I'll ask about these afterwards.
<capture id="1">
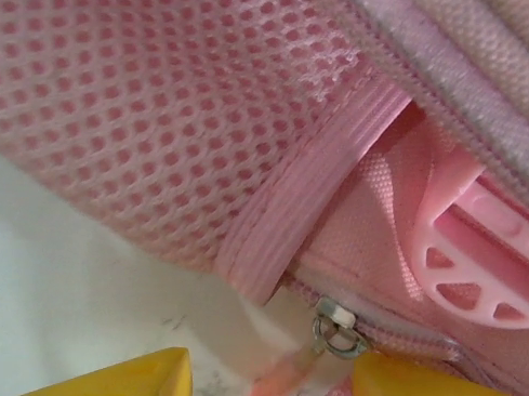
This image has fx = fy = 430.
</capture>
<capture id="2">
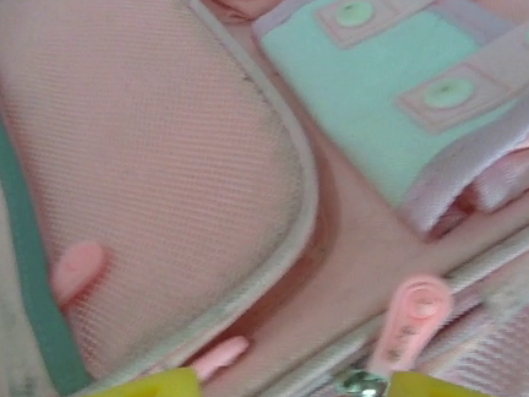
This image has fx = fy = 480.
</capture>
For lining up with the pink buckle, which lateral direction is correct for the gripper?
Right.
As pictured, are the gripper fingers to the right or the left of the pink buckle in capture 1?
Left.
